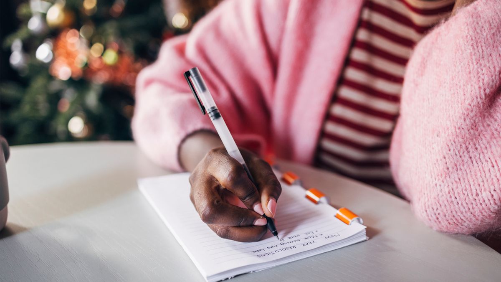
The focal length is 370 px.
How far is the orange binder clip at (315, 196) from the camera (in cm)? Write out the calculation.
Opposite edges: (306, 190), (327, 204)
Actual size ≈ 3.2 cm
Size in pixels = sqrt((327 - 306)^2 + (204 - 190)^2) = 25 px
Distance = focal length * actual size / size in pixels = 370 * 3.2 / 25 = 47.4 cm
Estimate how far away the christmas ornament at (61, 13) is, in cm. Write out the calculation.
Opposite edges: (45, 15), (74, 15)
Actual size ≈ 9.5 cm
Size in pixels = 74 - 45 = 29 px
Distance = focal length * actual size / size in pixels = 370 * 9.5 / 29 = 121.2 cm
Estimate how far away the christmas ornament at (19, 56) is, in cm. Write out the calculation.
Opposite edges: (18, 38), (18, 71)
Actual size ≈ 12.1 cm
Size in pixels = 71 - 38 = 33 px
Distance = focal length * actual size / size in pixels = 370 * 12.1 / 33 = 135.7 cm
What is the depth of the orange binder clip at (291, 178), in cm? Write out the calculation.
Opposite edges: (281, 178), (300, 178)
Actual size ≈ 2.6 cm
Size in pixels = 300 - 281 = 19 px
Distance = focal length * actual size / size in pixels = 370 * 2.6 / 19 = 50.6 cm
